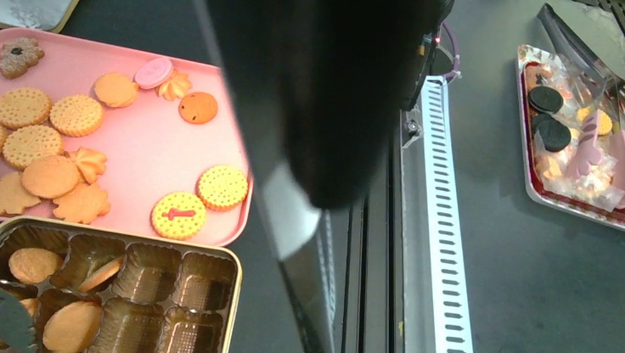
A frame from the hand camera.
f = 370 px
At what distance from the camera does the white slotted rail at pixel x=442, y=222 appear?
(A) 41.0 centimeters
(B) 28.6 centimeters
(A) 41.0 centimeters
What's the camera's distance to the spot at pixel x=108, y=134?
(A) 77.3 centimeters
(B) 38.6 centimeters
(B) 38.6 centimeters
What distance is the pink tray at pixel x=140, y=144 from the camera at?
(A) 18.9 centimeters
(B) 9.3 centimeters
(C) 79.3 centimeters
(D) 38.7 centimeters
(D) 38.7 centimeters
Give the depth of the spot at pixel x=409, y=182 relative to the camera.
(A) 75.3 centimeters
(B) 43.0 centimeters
(B) 43.0 centimeters
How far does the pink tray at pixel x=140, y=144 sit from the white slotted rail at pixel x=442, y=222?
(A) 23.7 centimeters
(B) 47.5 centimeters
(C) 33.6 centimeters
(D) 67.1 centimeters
(C) 33.6 centimeters
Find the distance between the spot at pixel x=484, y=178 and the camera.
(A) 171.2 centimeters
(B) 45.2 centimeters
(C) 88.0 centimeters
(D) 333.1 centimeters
(B) 45.2 centimeters
